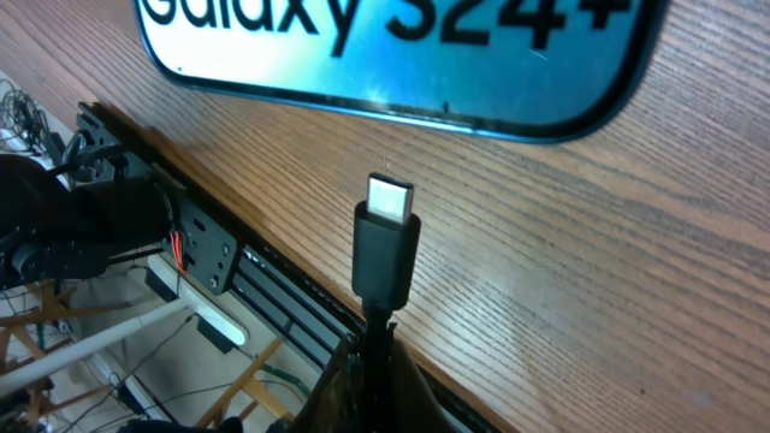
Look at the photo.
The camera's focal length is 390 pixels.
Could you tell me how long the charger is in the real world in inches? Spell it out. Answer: one inch
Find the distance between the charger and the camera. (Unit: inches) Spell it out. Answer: three inches
